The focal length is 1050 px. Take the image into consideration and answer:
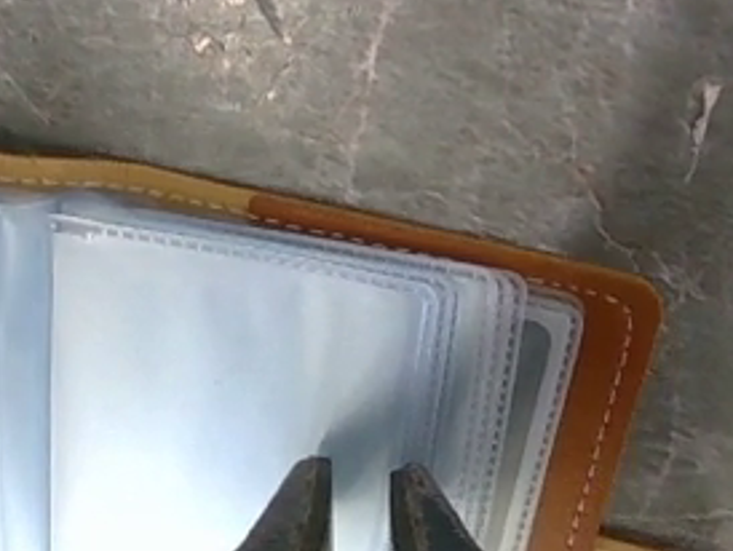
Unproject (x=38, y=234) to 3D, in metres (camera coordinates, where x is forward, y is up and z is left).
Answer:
(0.152, 0.006, 0.047)

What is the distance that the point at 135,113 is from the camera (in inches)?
5.85

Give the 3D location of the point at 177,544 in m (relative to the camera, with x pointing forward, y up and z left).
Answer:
(0.168, -0.044, 0.031)

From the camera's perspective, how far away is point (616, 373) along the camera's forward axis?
14.6 cm

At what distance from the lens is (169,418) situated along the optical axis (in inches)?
6.30

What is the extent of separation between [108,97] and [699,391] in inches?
3.62

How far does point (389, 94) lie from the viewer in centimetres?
14.0

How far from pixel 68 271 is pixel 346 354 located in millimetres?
43

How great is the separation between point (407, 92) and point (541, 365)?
42mm

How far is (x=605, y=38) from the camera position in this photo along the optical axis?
5.17 inches

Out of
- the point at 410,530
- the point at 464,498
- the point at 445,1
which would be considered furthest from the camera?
the point at 464,498

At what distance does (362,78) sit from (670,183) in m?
0.04

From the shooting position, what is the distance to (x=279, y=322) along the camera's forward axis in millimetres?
152

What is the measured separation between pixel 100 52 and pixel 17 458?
6.6cm

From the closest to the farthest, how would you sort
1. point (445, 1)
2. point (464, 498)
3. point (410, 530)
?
point (410, 530)
point (445, 1)
point (464, 498)

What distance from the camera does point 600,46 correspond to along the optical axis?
0.432 ft

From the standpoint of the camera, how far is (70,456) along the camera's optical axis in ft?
0.54

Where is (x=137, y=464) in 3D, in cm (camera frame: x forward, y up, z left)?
(16.4, -3.0, 3.6)

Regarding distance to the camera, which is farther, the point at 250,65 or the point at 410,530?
the point at 250,65

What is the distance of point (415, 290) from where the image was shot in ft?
0.48
